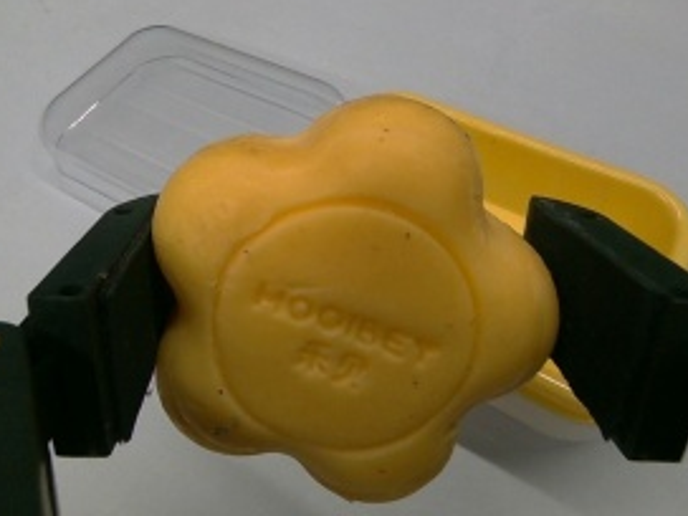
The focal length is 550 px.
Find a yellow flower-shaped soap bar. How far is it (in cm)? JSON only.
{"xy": [365, 317], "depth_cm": 7.2}
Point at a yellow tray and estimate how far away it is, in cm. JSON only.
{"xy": [529, 168], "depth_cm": 20.8}
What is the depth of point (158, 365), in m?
0.084
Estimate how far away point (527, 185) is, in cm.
21.2
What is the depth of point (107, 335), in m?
0.068
